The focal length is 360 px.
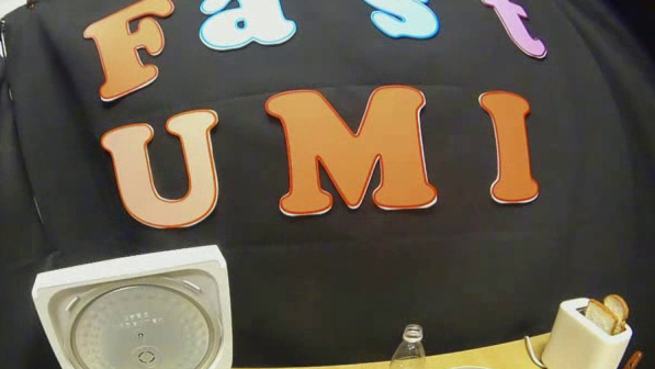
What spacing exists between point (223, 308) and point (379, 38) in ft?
2.47

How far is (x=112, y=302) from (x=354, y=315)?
2.025 ft

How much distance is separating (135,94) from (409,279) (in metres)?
0.84

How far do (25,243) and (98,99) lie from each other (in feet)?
1.70

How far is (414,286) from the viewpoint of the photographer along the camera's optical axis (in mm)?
803

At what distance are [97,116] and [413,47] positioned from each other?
2.765 feet

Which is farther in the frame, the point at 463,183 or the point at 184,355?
the point at 463,183

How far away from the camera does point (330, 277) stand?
795 mm

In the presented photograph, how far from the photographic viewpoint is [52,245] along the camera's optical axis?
0.79 metres

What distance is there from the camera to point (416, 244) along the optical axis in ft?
2.63

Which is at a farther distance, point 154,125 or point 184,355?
point 154,125

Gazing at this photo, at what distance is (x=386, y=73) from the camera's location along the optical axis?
78.9 cm

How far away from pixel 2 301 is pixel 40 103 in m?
0.69

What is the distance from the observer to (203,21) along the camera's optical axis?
778mm

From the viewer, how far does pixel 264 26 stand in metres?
0.78

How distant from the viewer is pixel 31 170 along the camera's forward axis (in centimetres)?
77.8

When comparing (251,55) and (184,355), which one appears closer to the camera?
(184,355)

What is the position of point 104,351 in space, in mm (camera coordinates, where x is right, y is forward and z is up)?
(-260, 315, -232)

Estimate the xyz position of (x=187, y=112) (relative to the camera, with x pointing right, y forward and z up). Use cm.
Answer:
(-31.5, 77.6, 20.4)

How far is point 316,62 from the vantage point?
2.568 feet

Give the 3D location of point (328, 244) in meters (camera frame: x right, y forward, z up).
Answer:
(0.004, 0.792, -0.151)
